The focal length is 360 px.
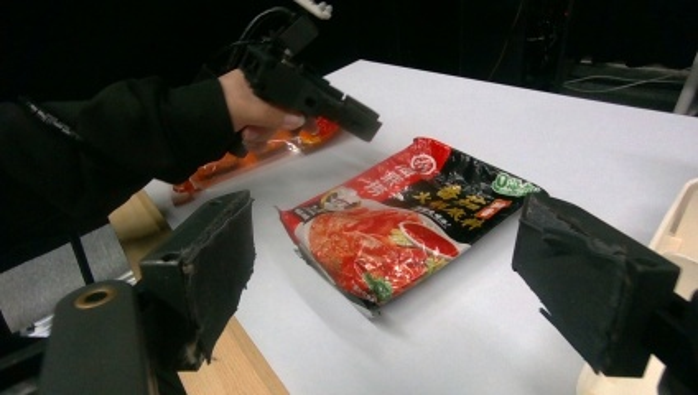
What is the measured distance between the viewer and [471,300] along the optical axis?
0.269 meters

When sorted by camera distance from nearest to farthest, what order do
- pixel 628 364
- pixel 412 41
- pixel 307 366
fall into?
pixel 628 364, pixel 307 366, pixel 412 41

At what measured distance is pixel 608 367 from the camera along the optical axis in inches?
2.71

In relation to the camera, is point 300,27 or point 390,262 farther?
point 300,27

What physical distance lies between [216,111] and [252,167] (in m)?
0.152

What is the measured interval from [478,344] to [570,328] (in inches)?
7.18

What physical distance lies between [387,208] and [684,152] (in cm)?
30.6

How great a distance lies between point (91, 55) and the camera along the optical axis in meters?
0.951

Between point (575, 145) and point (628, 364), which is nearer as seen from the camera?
point (628, 364)

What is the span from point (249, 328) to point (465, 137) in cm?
33.3

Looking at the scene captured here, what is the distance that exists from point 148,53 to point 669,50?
2273 mm

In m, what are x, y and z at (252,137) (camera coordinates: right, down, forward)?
(-0.096, -0.060, 0.360)

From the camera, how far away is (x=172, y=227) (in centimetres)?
41.5

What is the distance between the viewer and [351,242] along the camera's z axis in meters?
0.283

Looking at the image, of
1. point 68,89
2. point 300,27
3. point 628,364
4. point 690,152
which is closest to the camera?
point 628,364

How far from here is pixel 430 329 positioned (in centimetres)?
25.6

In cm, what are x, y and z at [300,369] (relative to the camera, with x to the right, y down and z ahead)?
(-3.3, 12.1, 25.0)

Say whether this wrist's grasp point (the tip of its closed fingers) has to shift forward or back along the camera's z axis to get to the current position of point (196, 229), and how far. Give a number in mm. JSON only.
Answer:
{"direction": "back", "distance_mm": 39}

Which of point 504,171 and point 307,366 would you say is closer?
point 307,366

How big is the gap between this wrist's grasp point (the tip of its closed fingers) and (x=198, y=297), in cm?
6.0

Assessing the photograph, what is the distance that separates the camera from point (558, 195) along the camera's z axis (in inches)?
13.34

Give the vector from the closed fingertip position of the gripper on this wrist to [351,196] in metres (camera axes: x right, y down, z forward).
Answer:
(-0.006, -0.007, 0.239)

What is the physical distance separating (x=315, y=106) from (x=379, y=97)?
0.996ft

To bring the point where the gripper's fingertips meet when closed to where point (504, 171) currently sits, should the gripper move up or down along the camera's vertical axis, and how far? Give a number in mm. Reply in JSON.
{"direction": "up", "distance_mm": 29}

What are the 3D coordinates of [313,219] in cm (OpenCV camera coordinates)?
(-3.1, 2.1, 32.7)

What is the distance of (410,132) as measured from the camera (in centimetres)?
48.6

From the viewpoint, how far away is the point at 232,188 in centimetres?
45.2
